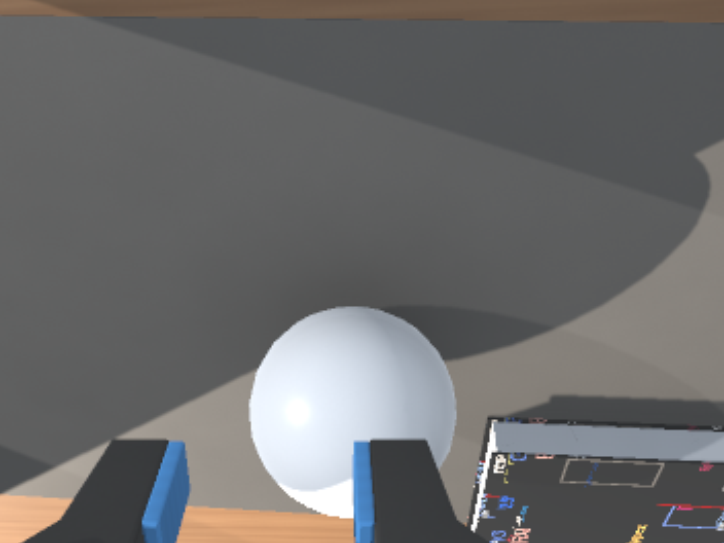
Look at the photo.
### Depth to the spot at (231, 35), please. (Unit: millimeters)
Approximately 144 millimeters

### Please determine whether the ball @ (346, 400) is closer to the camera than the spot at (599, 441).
Yes

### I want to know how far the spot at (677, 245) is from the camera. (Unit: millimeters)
Approximately 175 millimeters

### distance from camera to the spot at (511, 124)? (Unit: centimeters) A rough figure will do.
Approximately 15 centimeters

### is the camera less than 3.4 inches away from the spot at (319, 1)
No

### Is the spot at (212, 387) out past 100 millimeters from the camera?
Yes

